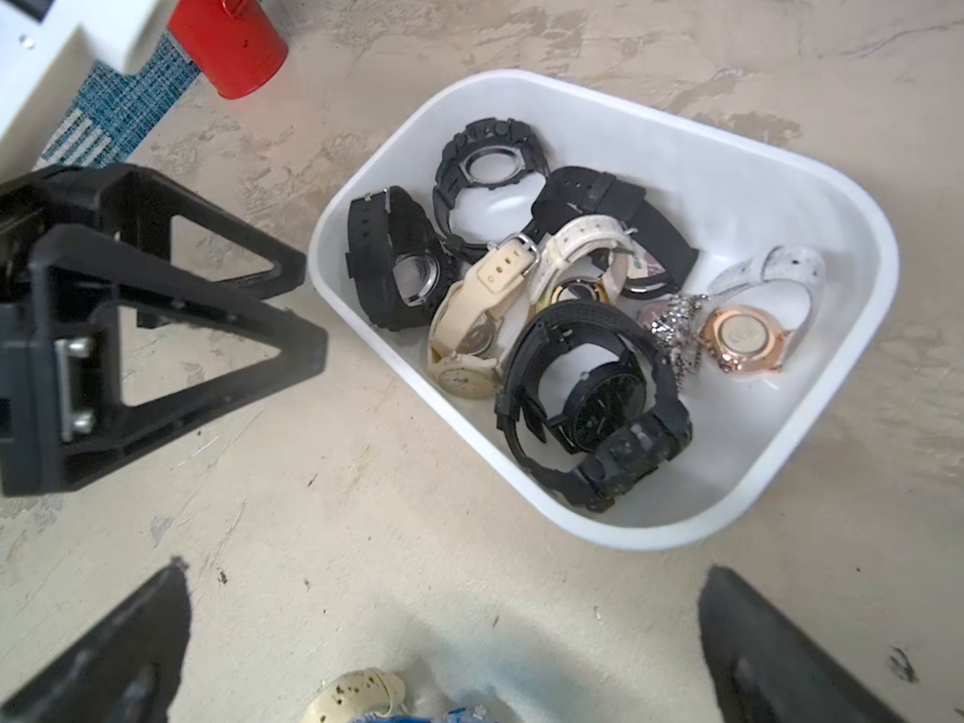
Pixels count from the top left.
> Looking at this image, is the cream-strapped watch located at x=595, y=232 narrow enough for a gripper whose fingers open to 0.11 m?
Yes
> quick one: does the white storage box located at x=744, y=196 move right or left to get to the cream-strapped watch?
Left
